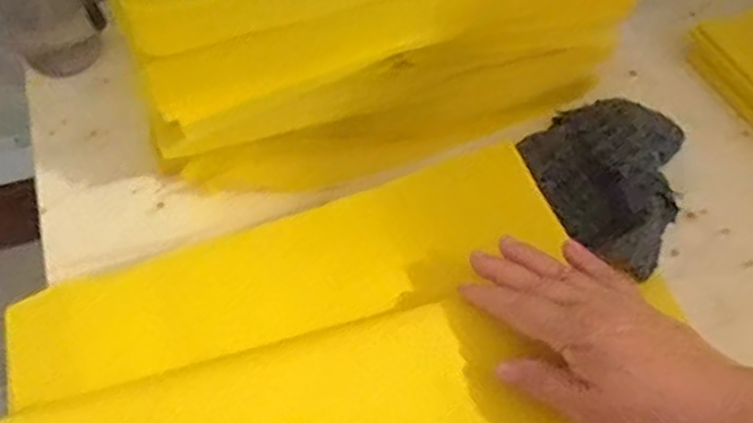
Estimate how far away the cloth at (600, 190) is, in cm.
55.1
